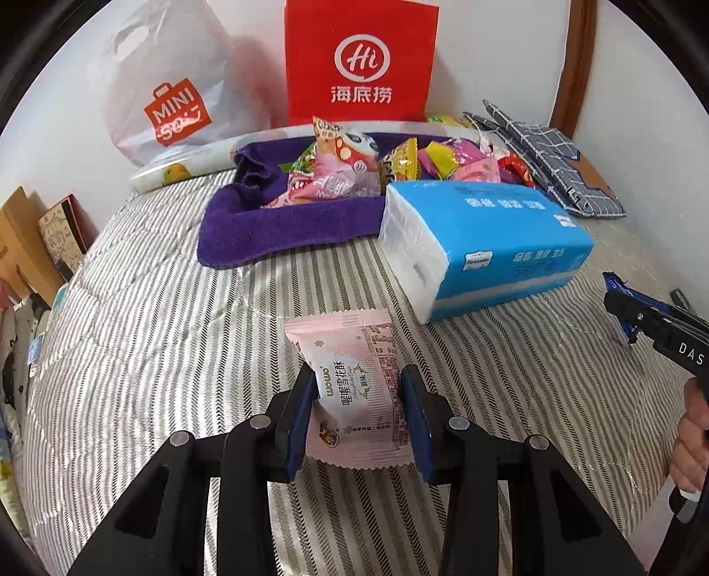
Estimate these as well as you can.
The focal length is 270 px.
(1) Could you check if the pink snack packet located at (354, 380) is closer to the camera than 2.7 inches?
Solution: no
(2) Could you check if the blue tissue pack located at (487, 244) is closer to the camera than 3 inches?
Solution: no
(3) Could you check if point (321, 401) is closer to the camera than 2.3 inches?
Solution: no
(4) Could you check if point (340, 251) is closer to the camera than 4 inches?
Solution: no
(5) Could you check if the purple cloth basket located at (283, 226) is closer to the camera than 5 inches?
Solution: no
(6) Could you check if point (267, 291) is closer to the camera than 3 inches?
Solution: no
